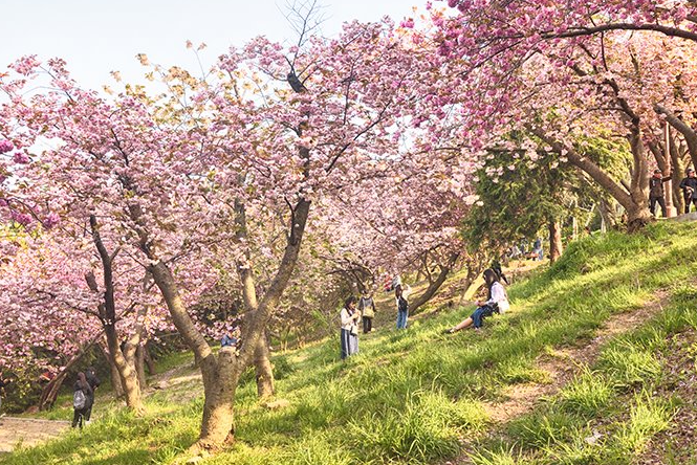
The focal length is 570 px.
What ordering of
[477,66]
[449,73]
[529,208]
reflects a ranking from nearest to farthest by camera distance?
[477,66] → [449,73] → [529,208]

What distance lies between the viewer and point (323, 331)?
29.8 meters

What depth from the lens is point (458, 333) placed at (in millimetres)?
12899

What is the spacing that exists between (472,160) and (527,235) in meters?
7.98

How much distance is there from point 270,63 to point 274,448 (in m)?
6.67

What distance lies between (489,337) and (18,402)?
2390 cm

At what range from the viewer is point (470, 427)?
7534 mm

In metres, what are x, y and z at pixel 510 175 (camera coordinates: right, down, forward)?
(5.22, -1.90, 19.39)

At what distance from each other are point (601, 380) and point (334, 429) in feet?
11.4

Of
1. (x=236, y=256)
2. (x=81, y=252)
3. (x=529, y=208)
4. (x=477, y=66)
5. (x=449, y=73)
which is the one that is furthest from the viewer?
(x=529, y=208)

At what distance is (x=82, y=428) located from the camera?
11.6 meters

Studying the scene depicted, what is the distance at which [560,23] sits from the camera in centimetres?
740

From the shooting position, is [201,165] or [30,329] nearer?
[201,165]

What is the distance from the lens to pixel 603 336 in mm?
9173

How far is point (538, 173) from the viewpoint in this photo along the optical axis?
1909 centimetres

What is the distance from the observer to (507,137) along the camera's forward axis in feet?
56.5

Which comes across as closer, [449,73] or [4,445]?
[449,73]

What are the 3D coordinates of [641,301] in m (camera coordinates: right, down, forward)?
(4.60, 1.07, 9.81)

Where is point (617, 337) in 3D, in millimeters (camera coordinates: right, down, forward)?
(3677, 1437, 8528)

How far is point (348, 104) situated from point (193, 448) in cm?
624

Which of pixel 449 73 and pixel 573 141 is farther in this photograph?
pixel 573 141

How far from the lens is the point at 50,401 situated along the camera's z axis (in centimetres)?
2539

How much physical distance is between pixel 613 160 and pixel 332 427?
13.9 meters
